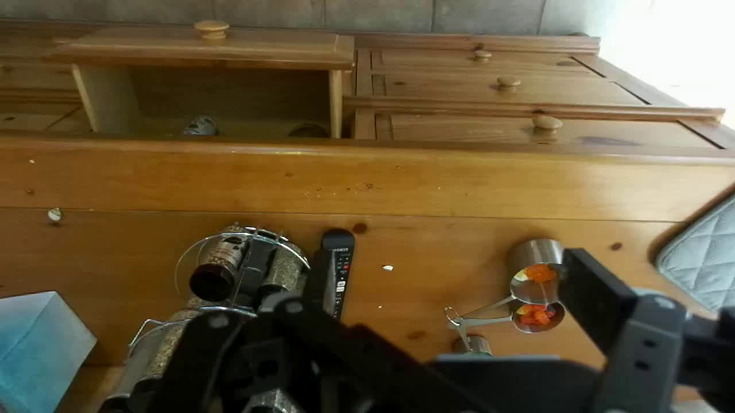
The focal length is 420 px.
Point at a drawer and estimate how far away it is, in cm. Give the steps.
Location: (402, 127)
Edges: (376, 126), (695, 134)
Size in pixels = √((695 - 376)² + (134 - 126)²) = 319 px
Physical size ≈ 51.0 cm
Distance from the camera = focal length × physical size / size in pixels = 420 × 51.0 / 319 = 67.1 cm
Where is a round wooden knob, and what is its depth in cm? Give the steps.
Location: (210, 27)
Edges: (197, 29), (225, 29)
Size in pixels = 225 - 197 = 28 px
Physical size ≈ 3.6 cm
Distance from the camera = focal length × physical size / size in pixels = 420 × 3.6 / 28 = 54.0 cm
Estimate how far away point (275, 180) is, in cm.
49.6
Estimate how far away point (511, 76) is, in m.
0.922
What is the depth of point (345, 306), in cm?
61.1
